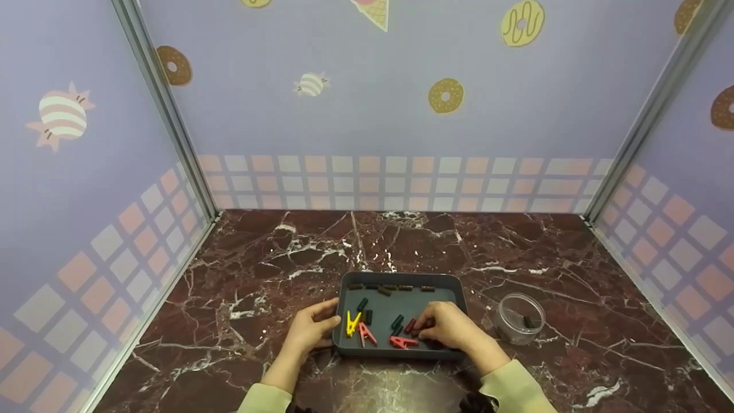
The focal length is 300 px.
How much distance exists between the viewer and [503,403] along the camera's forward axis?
0.454m

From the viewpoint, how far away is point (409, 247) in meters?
0.822

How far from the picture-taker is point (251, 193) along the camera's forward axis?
946 millimetres

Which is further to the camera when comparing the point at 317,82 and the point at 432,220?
the point at 432,220

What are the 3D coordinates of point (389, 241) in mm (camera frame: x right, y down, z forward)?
(56, 82, 842)

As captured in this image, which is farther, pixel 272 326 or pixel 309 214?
pixel 309 214

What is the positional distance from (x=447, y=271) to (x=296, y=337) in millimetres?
402

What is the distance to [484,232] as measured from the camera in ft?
2.847

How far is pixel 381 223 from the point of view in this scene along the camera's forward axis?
90.2 centimetres

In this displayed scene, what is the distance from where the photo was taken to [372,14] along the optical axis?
65.3 cm

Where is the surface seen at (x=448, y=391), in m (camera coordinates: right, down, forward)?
(0.141, 0.320, 0.537)

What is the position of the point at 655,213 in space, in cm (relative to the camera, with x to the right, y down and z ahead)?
(72.2, 0.3, 76.0)

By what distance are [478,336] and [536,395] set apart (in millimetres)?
111

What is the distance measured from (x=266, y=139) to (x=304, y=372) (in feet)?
1.990

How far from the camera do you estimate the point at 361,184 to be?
919 millimetres

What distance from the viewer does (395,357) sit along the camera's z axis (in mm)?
584

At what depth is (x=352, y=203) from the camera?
0.958 metres

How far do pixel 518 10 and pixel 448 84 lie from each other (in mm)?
195

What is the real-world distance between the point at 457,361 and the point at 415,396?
0.352ft

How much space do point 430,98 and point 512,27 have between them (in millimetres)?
223

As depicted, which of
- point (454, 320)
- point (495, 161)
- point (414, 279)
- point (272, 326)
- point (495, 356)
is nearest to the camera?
point (495, 356)

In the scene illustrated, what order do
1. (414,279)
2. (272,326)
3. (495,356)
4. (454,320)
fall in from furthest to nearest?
1. (414,279)
2. (272,326)
3. (454,320)
4. (495,356)

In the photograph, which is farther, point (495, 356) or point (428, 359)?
point (428, 359)
